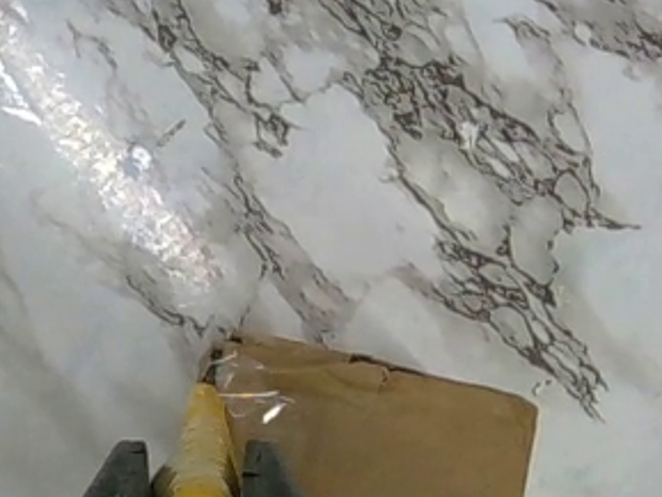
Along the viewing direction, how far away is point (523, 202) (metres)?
About 0.279 metres.

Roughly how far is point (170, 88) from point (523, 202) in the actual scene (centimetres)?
Around 11.0 centimetres.

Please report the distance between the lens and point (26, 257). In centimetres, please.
Depth: 25.5 centimetres.

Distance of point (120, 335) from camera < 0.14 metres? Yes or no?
no

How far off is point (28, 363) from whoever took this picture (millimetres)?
252 millimetres from the camera.

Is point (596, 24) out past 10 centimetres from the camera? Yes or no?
yes

